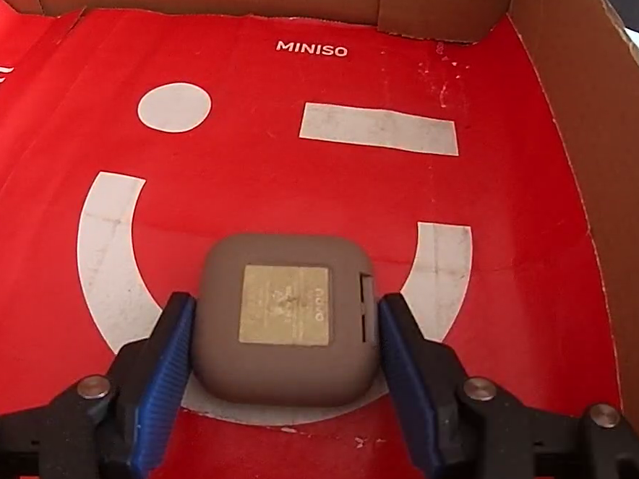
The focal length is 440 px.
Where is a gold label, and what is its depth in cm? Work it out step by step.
Pixel: (283, 298)
Opposite edges: (242, 304), (329, 307)
Size in the image = √((329 - 242)² + (307 - 304)²) = 87 px
Real size ≈ 2.2 cm
Distance from the camera = focal length · real size / size in the image = 440 · 2.2 / 87 = 11.1 cm
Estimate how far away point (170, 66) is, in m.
0.20
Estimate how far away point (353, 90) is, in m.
0.19
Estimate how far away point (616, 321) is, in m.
0.09
